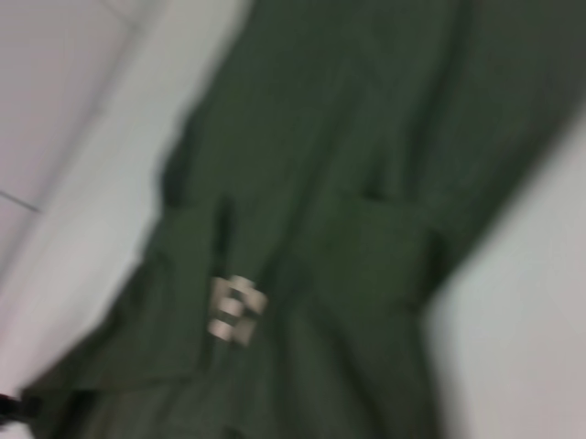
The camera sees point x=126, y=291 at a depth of 56.4cm.
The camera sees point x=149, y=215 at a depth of 66.6cm.
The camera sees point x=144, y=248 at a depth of 59.6cm.
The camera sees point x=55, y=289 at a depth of 75.2cm.
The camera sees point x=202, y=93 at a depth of 73.6cm.
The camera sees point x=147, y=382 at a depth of 48.6cm.
